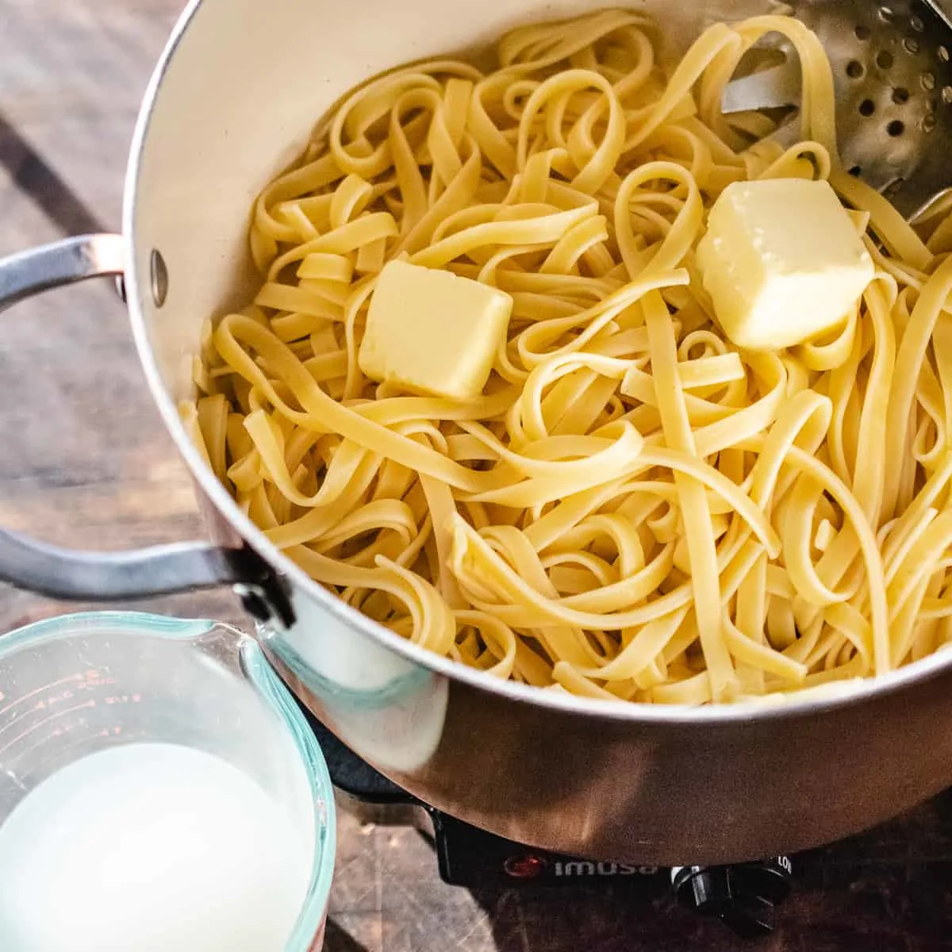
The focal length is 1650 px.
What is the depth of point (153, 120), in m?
0.403
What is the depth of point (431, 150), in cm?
49.7
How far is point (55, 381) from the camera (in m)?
0.543
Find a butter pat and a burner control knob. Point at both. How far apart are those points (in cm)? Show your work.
Butter pat: at (781, 261), depth ~ 43.6 cm
Burner control knob: at (736, 892), depth ~ 44.1 cm
Difference across the image ~ 16.8 cm
Depth difference = 44.1 - 43.6 = 0.5 cm
Distance = sqrt(difference across the image**2 + depth difference**2) = sqrt(16.8**2 + 0.5**2) = 16.8 cm
